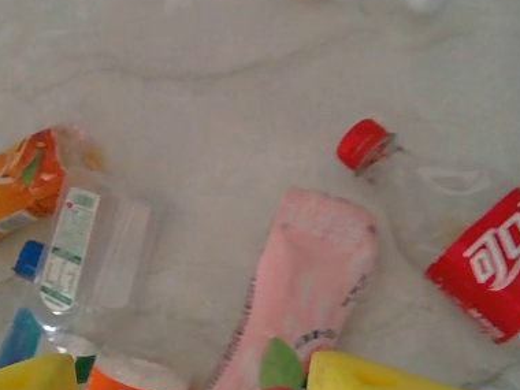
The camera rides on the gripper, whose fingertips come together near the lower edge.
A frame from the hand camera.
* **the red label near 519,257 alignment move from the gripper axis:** 149 millimeters right, 65 millimeters down
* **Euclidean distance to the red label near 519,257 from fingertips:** 209 millimeters
